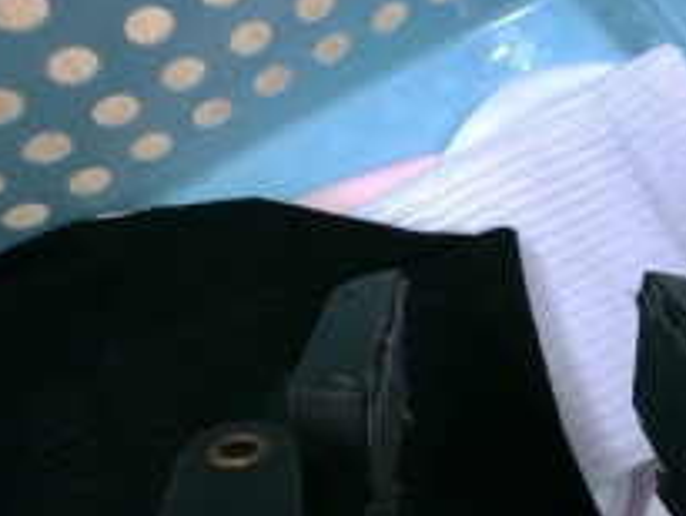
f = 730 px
Q1. How far back is the point at [563, 65] relative to the white sock located at [654, 199], as seen by the camera (centimetres)? Tell me briefly.
A1. by 3.0 centimetres

Q2. How far back is the point at [403, 61] relative to the point at [122, 98], as seen by the camera (centimetres)? Tell me briefly.
A2. by 3.2 centimetres

Q3. How far back is the point at [225, 122] relative to the black sock located at [135, 336], as seen by the camera (centimetres)? Tell me briefly.
A3. by 2.4 centimetres

Q4. How far back is the point at [416, 41] relative to the point at [573, 407], as seen by the camera (centimetres)? Tell me briefly.
A4. by 4.8 centimetres

Q5. What distance separates the point at [617, 440] from the camera (centimetres)? Tell me briefly.
A5. 12.6 centimetres, roughly.

Q6. How much is the distance from the black sock located at [135, 336] to the white sock located at [654, 199] (centimetres)? Answer in a sentence.
A6. The distance is about 10.4 centimetres.

